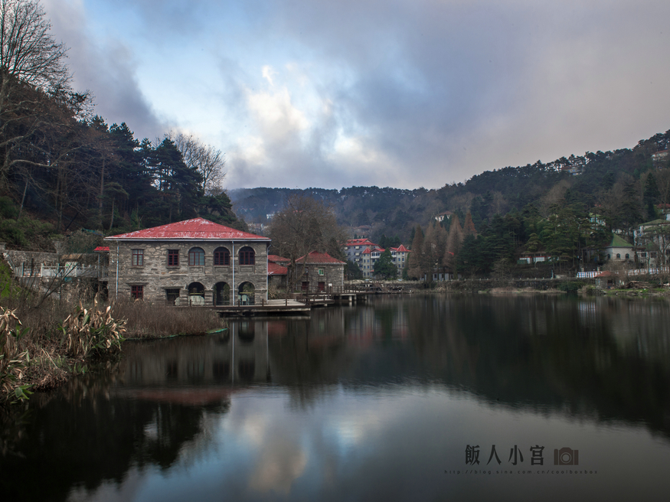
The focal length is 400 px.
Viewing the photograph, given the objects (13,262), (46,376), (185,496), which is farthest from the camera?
(13,262)

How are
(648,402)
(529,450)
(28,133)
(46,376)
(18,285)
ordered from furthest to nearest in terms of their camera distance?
(28,133) > (18,285) > (46,376) > (648,402) > (529,450)

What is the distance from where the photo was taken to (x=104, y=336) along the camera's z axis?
12.4m

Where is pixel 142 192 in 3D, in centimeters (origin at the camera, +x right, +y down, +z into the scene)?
(-2010, -612, 4287)

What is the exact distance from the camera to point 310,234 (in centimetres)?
4031

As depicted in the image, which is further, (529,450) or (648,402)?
(648,402)

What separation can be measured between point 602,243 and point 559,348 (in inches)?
1968

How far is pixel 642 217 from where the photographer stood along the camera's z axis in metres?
56.8

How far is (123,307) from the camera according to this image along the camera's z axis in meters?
16.6

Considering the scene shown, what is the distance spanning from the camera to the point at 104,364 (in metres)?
12.1

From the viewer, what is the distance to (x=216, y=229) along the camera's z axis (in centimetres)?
2673

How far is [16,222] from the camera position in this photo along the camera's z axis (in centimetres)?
2379

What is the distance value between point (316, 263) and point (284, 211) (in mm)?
6489

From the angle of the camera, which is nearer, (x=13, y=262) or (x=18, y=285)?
(x=18, y=285)

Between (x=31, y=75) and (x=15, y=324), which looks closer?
(x=15, y=324)

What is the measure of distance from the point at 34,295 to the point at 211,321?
7.44 metres

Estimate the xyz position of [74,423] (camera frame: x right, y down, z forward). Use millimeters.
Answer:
(-4778, 3172, 7588)

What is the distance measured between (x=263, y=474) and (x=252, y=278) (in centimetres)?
2101

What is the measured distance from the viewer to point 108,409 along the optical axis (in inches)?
330

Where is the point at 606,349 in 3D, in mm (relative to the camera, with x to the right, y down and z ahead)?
(9082, 3284, 13259)

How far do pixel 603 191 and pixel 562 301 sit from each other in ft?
136

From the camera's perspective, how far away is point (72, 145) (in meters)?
32.7

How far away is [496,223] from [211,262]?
47884mm
